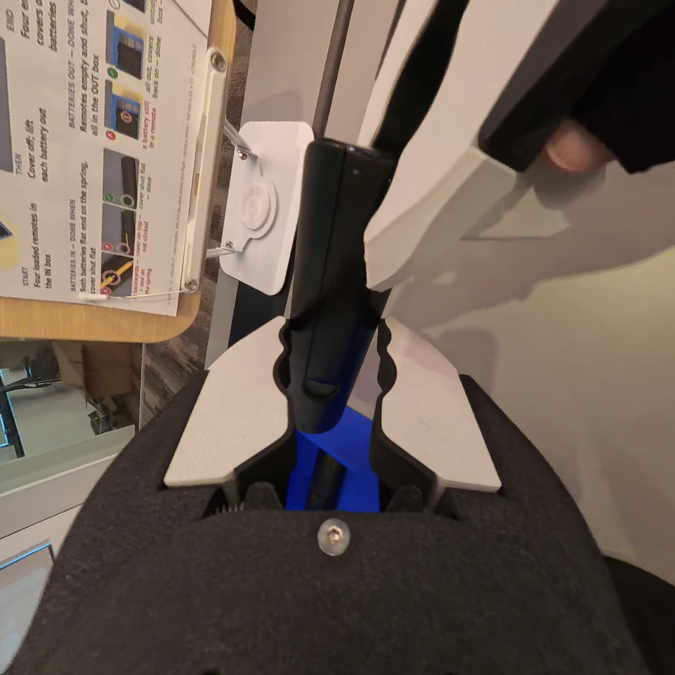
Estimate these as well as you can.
Quick one: depth of the printed instruction sheet located at x=91, y=146 (m)? Round it. Reply in plain English.
The printed instruction sheet located at x=91, y=146 sits about 0.23 metres away.
How much distance lies between pixel x=44, y=568 and the printed instruction sheet located at x=91, y=146, point to point (m)? Round it. Reply in plain English.
Looks like 3.35 metres.
What's the camera's distance to pixel x=638, y=510 (m)? Round it. Reply in plain English.
Approximately 0.21 metres.
Estimate how far from the lens pixel x=115, y=469 is. Answer in m. Round it. Reply in plain English.
It's about 0.06 metres away.
I want to know how far pixel x=645, y=624 is from the camera. Answer in m. Round it. Reply in plain English.
0.20 metres or so.
